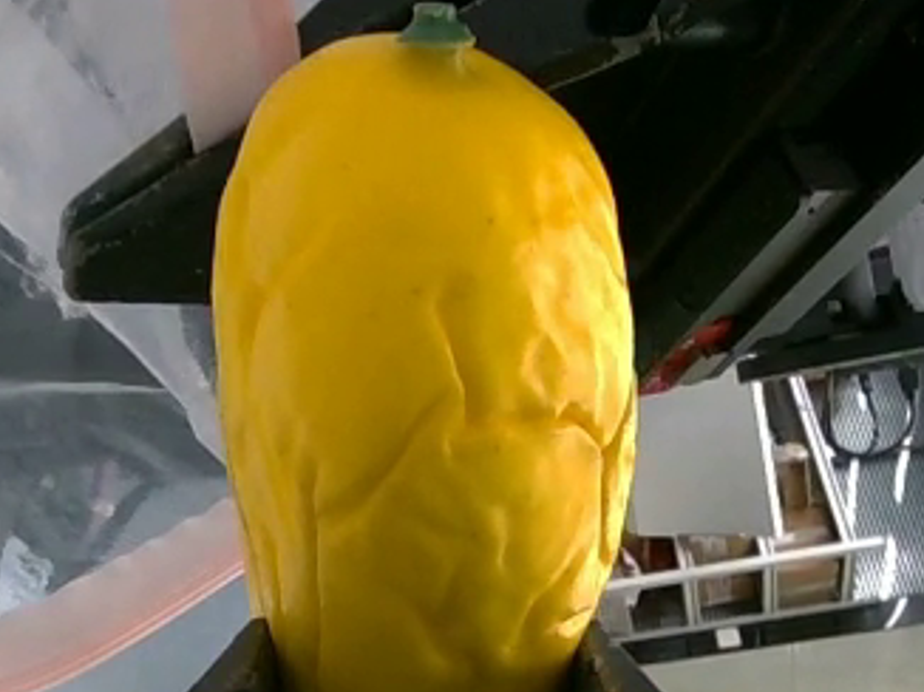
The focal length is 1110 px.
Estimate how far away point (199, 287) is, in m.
0.149
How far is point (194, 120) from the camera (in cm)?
13.4
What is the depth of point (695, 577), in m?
4.942
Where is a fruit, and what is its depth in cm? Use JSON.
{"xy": [420, 273], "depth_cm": 10.1}
